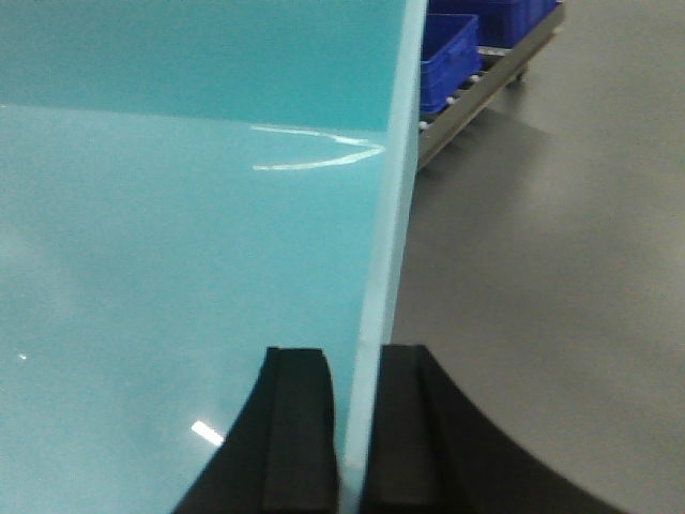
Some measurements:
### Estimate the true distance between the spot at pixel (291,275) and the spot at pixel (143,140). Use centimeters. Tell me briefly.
Roughly 9.8 cm in a straight line.

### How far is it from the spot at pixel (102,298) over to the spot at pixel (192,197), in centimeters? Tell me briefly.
Best guess: 5.4 cm.

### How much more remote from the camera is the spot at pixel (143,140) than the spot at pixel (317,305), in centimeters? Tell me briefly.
3.5 cm more distance.

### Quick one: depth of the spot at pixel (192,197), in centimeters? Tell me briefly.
About 22.3 cm from the camera.

